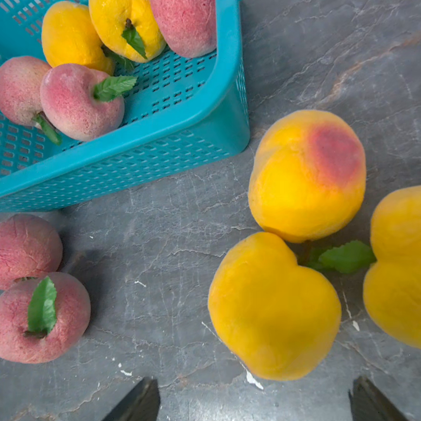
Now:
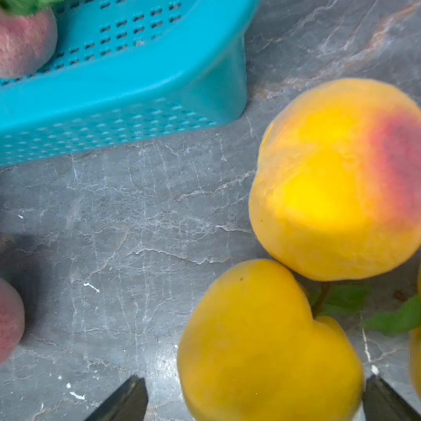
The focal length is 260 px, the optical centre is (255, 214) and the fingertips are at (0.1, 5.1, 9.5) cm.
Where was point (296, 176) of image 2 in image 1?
[268, 166]
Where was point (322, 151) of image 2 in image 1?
[281, 149]
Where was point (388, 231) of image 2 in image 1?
[324, 192]
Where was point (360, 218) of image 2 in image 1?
[304, 183]
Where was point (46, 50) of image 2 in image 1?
[117, 121]
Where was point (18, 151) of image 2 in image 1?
[91, 186]
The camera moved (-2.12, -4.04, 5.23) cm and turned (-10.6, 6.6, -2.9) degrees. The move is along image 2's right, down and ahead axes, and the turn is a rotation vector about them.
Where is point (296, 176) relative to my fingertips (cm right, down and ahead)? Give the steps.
Same point in image 1: (268, 166)
Lens distortion: small
Corrected for the turn = (268, 166) rotated by (10.6, -6.6, 2.9) degrees = (242, 114)
Shift in y = 114 − 176 = -62 px
Pixels from centre = 114 − 214 = -100 px
Depth = (focal length × move down − pixels from centre × move ahead) / shift = (260 × (-4.04) − (-100) × 5.23) / (-62) = (-1050.4 − (-523)) / (-62) = -527.4 / (-62) = 8.5 cm
Right of the camera = (x − centre x) × depth / focal length = (296 − 255) × 8.5 / 260 = 1.3 cm
Down from the camera = (y − centre y) × depth / focal length = (176 − 214) × 8.5 / 260 = -1.2 cm
Offset = (right, down, depth) − fingertips = (1.3, -1.2, 8.5) − (0.1, 5.1, 9.5) = (1.2, -6.3, -1.0) cm
If I closed now, would that point be between the fingertips? no
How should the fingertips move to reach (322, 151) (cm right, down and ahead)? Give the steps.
Same point in image 1: (281, 149)
Lens distortion: small
Corrected for the turn = (281, 149) rotated by (10.6, -6.6, 2.9) degrees = (256, 96)
Shift in x = 256 − 322 = -66 px
Pixels from centre = 256 − 255 = 1 px
Depth = (focal length × move right − pixels from centre × move ahead) / shift = (260 × (-2.12) − 1 × 5.23) / (-66) = (-551.2 − 5.23) / (-66) = -556.43 / (-66) = 8.4 cm
Right of the camera = (x − centre x) × depth / focal length = (322 − 255) × 8.4 / 260 = 2.2 cm
Down from the camera = (y − centre y) × depth / focal length = (151 − 214) × 8.4 / 260 = -2.0 cm
Offset = (right, down, depth) − fingertips = (2.2, -2.0, 8.4) − (0.1, 5.1, 9.5) = (2.1, -7.1, -1.1) cm
If I closed now, would that point be between the fingertips? no
